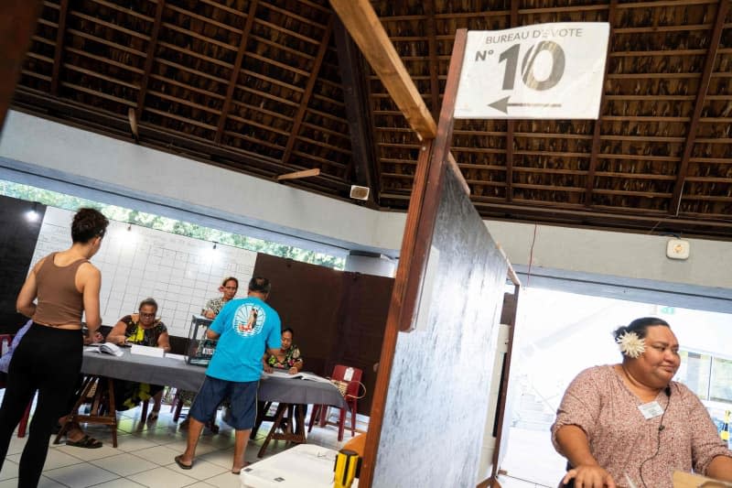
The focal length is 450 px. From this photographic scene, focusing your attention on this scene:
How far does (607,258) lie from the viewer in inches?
243

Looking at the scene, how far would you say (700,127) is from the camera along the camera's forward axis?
5477mm

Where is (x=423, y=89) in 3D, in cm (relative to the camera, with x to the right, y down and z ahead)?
(80, -217, 635)

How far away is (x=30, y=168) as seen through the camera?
6254 millimetres

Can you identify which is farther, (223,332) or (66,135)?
(66,135)

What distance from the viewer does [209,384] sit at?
3744 millimetres

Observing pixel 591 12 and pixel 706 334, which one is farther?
pixel 706 334

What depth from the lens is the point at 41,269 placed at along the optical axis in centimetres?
248

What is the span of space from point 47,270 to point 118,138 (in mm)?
4624

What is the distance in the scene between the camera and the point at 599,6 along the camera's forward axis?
5.01m

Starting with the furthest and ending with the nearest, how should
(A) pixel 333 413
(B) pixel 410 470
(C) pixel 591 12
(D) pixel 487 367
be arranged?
(A) pixel 333 413, (C) pixel 591 12, (D) pixel 487 367, (B) pixel 410 470

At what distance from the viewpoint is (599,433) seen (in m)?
2.15

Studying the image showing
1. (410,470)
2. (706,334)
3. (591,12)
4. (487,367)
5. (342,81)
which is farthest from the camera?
(706,334)

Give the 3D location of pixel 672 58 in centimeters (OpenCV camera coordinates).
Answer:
(353, -213, 519)

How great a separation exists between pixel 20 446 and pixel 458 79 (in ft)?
13.8

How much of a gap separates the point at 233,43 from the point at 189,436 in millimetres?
5010

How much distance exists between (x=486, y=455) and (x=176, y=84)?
243 inches

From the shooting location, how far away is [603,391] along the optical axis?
219 cm

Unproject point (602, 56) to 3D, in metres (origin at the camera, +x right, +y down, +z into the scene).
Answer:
(0.94, -0.75, 1.80)

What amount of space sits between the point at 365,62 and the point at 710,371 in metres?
9.88

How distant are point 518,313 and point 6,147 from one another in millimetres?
6672

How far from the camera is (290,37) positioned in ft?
20.2

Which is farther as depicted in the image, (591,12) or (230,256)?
(230,256)
